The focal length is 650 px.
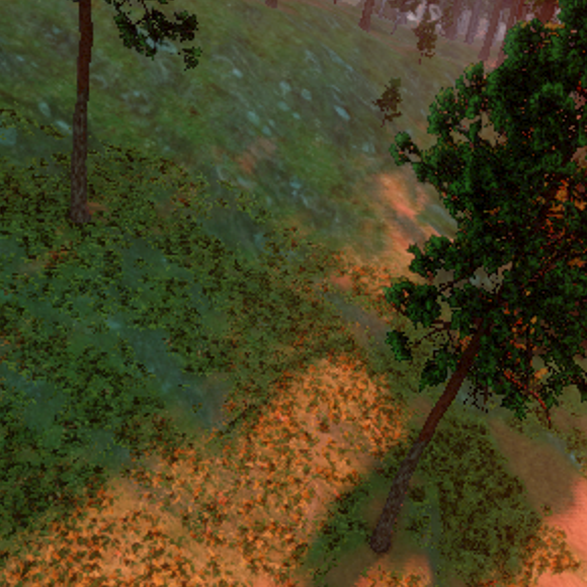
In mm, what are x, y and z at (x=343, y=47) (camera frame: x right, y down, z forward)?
(4621, -20026, 56890)

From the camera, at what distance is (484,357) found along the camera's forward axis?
17340 mm

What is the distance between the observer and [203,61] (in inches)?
1809

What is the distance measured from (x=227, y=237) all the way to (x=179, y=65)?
13.4 metres

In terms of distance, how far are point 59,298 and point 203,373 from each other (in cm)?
680

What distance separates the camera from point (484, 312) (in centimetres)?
1795

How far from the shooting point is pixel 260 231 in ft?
128

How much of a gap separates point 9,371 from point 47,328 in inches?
99.3

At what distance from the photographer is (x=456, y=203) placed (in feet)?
54.1

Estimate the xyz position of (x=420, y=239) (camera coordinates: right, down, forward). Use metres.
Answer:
(8.43, -3.40, 42.34)

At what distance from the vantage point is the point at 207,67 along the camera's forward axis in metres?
45.6

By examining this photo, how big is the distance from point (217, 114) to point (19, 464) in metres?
25.2

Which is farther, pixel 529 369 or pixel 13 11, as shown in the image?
pixel 13 11

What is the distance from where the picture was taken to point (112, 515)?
25.1m

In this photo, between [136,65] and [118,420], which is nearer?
[118,420]

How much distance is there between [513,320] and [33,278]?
67.7 feet

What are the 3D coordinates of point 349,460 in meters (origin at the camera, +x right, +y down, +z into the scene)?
(2.62, 7.76, 29.27)

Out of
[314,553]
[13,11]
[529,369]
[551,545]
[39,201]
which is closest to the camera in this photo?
[529,369]

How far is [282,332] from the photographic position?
33.9 meters

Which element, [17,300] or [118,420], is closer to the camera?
[118,420]

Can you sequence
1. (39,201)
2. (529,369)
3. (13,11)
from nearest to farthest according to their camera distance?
(529,369), (39,201), (13,11)

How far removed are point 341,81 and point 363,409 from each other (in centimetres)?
2948

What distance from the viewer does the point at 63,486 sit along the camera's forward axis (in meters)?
25.4
